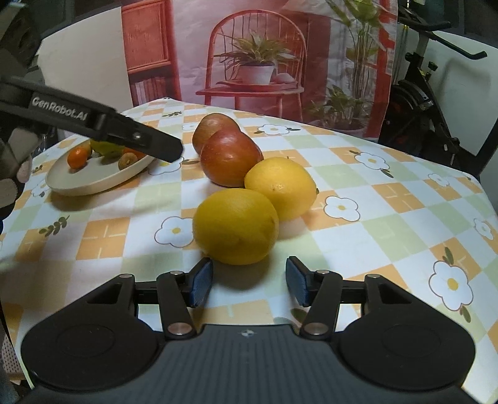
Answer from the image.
Prompt: If a torch held at the camera lights two identical objects, which ends up lit more strongly, the lemon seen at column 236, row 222 or the red apple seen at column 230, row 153?
Response: The lemon

Prompt: Advising a photographer using on-camera flash on two matching objects: which risks being overexposed, the lemon or the red apple?
Response: The lemon

